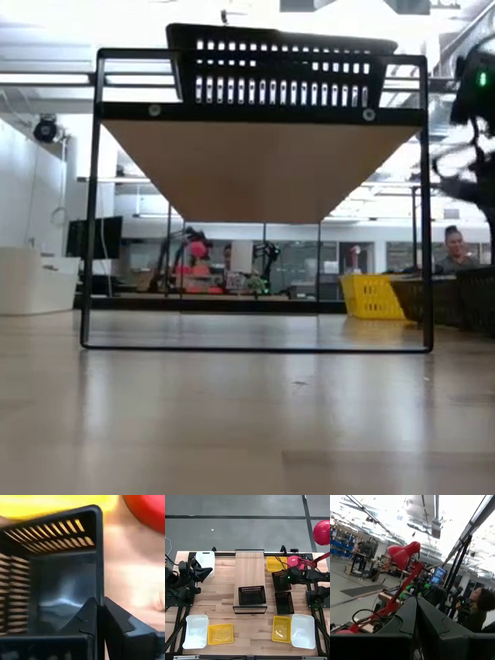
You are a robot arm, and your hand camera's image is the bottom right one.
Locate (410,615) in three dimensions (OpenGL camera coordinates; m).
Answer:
(-0.001, -0.019, -0.074)

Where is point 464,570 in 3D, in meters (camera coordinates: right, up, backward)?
(1.763, 0.240, -5.141)

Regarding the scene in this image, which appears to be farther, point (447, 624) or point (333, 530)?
point (333, 530)

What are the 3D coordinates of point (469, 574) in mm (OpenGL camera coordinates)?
(1898, 99, -5088)

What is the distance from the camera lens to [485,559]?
16.147 feet

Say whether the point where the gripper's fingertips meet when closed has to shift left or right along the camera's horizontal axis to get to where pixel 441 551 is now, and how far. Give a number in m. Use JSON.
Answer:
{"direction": "right", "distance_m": 1.007}

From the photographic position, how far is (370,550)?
218.57 inches

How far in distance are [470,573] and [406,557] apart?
486.2 cm

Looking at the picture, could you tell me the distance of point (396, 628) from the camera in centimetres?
6.1

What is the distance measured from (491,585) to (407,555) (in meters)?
5.011

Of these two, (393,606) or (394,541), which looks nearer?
(393,606)

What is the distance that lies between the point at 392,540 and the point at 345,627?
5114 millimetres

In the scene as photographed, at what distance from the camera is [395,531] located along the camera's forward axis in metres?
5.452

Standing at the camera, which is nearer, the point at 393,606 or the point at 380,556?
the point at 393,606

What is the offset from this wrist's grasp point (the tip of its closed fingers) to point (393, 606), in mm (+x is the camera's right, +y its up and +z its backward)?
(-96, -118, -578)

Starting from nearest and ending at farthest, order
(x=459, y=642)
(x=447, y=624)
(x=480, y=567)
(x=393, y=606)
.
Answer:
1. (x=459, y=642)
2. (x=447, y=624)
3. (x=393, y=606)
4. (x=480, y=567)

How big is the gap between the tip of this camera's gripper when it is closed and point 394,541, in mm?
5685

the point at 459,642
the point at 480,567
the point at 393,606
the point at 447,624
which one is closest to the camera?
the point at 459,642

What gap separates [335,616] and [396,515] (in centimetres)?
409.0

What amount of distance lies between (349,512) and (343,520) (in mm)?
407

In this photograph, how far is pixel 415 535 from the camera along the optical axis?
536.7cm

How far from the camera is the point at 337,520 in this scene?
17.258 feet

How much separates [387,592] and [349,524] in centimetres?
453.1

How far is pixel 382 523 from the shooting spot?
212.52 inches

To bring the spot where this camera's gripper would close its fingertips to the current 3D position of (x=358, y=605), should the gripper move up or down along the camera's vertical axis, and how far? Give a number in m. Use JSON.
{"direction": "down", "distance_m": 0.623}

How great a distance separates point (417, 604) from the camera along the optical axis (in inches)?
3.58

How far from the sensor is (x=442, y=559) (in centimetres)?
519.5
